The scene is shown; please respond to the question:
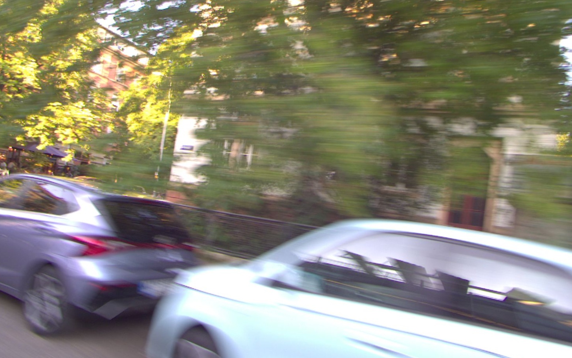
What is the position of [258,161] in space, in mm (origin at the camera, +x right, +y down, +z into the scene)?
(-227, -136, 3132)

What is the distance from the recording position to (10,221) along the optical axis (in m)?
4.01

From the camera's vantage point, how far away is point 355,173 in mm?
2924

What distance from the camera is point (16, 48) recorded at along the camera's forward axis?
649 cm

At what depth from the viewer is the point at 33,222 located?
3.87m

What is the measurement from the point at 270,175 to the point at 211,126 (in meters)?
0.67

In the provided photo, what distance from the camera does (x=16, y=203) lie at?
4.13 metres

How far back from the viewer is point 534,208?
3.56 m

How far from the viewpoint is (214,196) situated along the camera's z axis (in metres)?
3.05

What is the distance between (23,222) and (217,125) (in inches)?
93.5

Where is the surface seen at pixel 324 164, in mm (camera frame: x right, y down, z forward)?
(408, -149, 4130)

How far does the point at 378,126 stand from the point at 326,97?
98 cm

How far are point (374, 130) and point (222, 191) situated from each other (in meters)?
1.27

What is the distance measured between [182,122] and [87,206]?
132 centimetres

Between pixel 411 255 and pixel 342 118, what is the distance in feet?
3.82

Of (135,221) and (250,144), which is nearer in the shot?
(250,144)

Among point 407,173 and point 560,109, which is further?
point 407,173

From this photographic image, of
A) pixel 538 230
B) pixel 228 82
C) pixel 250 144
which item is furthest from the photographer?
pixel 538 230

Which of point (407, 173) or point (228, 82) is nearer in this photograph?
point (228, 82)

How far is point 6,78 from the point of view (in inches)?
1054

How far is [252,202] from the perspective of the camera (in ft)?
9.83

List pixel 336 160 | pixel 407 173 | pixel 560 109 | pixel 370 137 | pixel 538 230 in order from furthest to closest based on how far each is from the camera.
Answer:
pixel 407 173 → pixel 538 230 → pixel 560 109 → pixel 370 137 → pixel 336 160

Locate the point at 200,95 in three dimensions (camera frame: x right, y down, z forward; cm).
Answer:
(-71, -67, 325)
